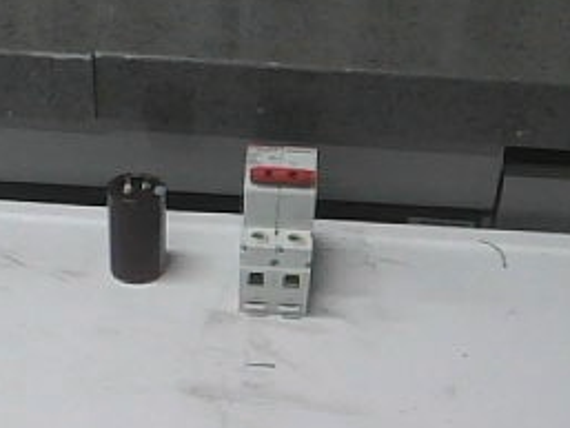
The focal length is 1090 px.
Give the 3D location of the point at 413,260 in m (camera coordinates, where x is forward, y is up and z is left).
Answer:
(0.598, -0.025, -0.070)

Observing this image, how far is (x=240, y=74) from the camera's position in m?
0.58

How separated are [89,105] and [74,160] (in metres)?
0.04

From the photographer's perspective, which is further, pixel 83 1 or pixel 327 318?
pixel 83 1

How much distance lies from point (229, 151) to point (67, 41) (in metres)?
0.11

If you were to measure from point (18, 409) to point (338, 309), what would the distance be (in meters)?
0.17

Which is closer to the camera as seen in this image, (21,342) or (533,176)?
(21,342)

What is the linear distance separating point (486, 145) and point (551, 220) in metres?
0.07

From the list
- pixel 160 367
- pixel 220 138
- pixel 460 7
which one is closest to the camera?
pixel 160 367

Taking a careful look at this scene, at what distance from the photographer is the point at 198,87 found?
1.922 ft

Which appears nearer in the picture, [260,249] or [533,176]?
[260,249]

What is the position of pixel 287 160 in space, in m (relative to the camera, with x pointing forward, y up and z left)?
(0.541, 0.026, -0.001)

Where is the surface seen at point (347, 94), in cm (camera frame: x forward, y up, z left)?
(58.4, 6.4, -3.3)

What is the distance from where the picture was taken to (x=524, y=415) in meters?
0.50

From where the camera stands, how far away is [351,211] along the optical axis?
637mm

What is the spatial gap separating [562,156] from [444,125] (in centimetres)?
7.5

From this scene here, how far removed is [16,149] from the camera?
0.62 meters

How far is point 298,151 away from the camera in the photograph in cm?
55.2

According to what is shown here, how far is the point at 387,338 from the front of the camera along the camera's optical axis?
21.26 inches

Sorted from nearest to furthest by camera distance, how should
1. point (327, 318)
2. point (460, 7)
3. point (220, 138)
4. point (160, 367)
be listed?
point (160, 367)
point (327, 318)
point (220, 138)
point (460, 7)

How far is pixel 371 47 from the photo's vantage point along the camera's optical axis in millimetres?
602

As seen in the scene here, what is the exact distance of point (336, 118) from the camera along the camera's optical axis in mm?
593

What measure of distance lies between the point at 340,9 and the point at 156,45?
120mm
